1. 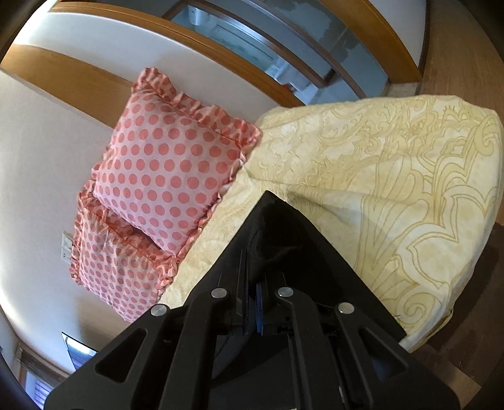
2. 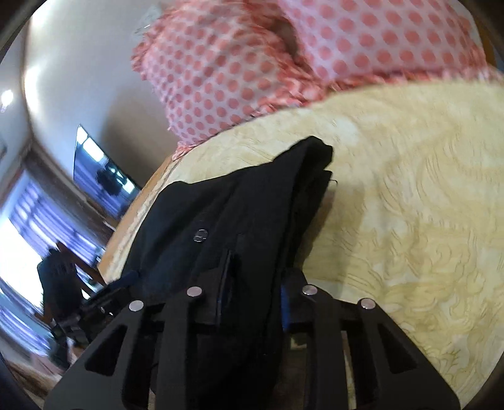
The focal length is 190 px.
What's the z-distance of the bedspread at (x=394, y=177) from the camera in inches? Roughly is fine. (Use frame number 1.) 5 inches.
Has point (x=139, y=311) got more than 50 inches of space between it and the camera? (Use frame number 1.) No.
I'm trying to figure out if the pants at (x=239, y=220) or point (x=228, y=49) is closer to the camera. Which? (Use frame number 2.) Pretty sure it's the pants at (x=239, y=220).
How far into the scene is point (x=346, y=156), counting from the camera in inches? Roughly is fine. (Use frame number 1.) Point (x=346, y=156) sits about 7 inches away.
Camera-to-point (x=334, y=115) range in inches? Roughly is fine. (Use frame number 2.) Point (x=334, y=115) sits about 9 inches away.
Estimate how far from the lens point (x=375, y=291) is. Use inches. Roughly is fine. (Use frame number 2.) About 4 inches from the camera.
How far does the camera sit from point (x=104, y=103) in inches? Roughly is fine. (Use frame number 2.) Somewhere near 27 inches.
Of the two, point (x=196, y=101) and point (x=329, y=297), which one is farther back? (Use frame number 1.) It's point (x=196, y=101).
